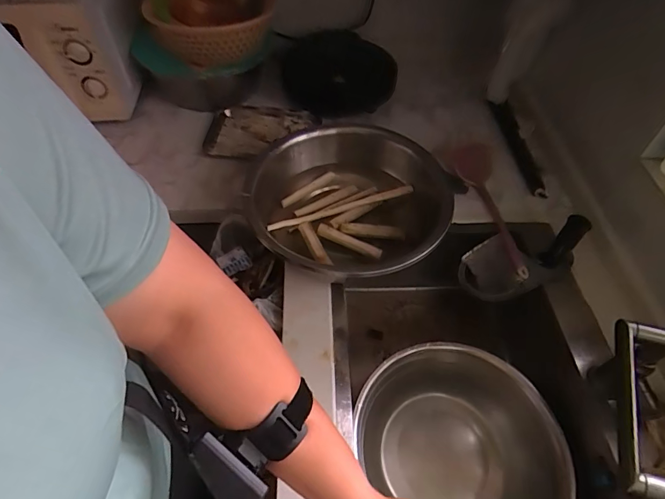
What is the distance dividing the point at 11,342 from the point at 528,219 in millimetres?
802

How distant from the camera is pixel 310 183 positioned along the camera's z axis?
778 mm

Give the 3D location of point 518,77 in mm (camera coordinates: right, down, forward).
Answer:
(439, -406, 963)

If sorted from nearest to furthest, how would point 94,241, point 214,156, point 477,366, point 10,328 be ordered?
point 10,328
point 94,241
point 477,366
point 214,156

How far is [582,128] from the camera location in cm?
94.3

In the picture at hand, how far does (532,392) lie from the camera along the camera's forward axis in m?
0.639

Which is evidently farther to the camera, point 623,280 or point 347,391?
point 623,280

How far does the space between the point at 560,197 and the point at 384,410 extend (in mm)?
534

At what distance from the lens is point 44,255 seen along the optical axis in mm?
185

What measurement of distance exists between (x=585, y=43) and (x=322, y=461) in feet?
3.239

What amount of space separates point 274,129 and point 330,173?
22.8cm

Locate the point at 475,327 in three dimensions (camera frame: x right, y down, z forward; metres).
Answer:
(0.281, 0.153, 0.802)

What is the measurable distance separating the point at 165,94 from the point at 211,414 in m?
0.861

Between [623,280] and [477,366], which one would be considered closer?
[477,366]

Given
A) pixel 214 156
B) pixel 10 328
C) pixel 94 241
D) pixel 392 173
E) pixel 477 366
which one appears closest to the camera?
pixel 10 328

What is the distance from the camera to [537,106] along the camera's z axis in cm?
106.9

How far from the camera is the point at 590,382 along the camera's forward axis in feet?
2.050

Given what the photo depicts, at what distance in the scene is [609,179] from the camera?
29.56 inches

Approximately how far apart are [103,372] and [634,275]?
0.933 m

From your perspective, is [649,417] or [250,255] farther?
[250,255]

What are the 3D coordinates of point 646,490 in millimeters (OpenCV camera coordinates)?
(326, 250, 424)

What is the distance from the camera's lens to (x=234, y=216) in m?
0.774

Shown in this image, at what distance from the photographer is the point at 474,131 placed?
89.3cm
